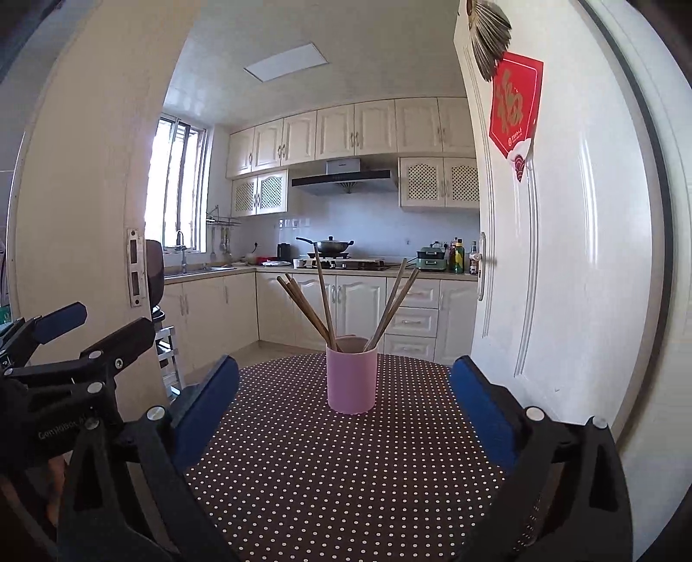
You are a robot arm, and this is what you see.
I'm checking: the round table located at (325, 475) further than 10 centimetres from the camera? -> Yes.
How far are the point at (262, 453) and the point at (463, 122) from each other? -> Approximately 232.5 centimetres.
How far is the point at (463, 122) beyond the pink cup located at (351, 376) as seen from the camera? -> Approximately 134.2 centimetres.
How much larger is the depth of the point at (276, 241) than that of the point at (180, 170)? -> Approximately 77.4 centimetres.
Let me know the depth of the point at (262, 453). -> Approximately 27.9 centimetres.
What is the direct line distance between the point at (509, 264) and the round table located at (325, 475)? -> Approximately 67.4 centimetres.
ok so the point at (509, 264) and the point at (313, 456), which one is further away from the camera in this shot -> The point at (509, 264).
